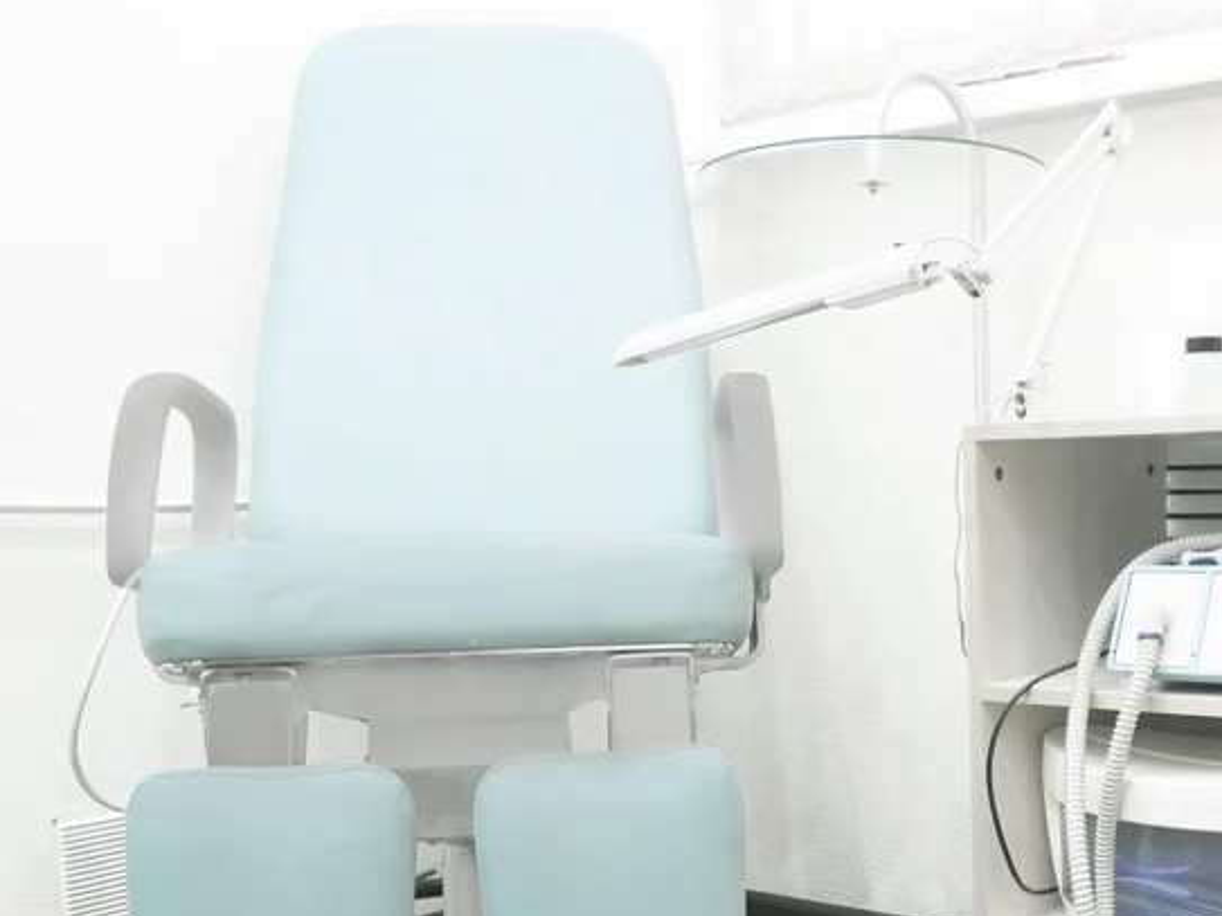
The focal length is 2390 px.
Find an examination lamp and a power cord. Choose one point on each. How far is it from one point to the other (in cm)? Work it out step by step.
Examination lamp: pixel (917, 264), depth ≈ 212.7 cm
Power cord: pixel (86, 701), depth ≈ 277.1 cm
Offset in the image plane ≈ 99.1 cm
Depth offset = 277.1 - 212.7 = 64.4 cm
Distance = √(offset in the image plane² + depth offset²) = √(99.1² + 64.4²) = 118.2 cm
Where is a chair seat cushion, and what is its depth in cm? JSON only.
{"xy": [442, 597], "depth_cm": 217.2}
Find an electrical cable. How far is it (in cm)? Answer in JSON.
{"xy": [991, 775], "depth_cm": 268.4}
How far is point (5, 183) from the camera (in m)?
2.86
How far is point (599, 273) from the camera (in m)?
2.74
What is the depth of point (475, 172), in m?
2.77
